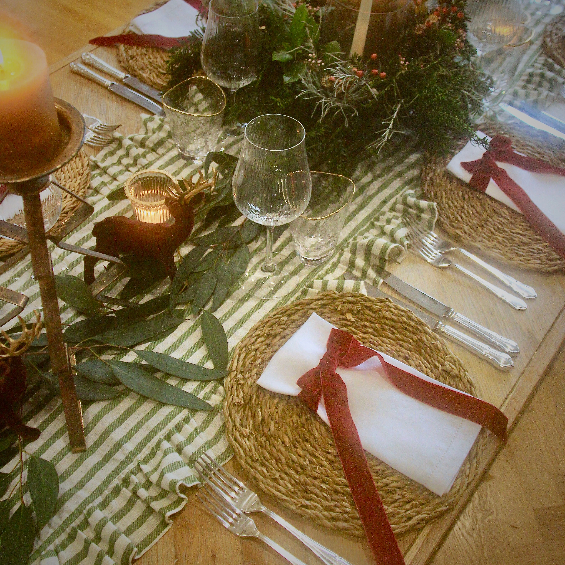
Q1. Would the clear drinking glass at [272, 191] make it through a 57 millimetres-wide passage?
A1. no

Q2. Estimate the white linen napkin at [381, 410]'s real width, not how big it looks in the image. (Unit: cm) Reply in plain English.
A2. The breadth of the white linen napkin at [381, 410] is about 10 centimetres.

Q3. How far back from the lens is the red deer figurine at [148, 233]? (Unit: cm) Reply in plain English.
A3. Measured from the camera, the red deer figurine at [148, 233] is 97 centimetres away.

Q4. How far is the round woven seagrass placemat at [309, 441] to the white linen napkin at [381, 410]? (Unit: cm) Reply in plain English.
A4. Straight-line distance, the round woven seagrass placemat at [309, 441] to the white linen napkin at [381, 410]: 9 centimetres.

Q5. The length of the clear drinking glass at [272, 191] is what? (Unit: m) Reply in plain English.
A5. The real-world length of the clear drinking glass at [272, 191] comes to approximately 0.21 metres.

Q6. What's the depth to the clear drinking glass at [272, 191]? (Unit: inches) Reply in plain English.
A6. The z-distance from the camera to the clear drinking glass at [272, 191] is 37 inches.

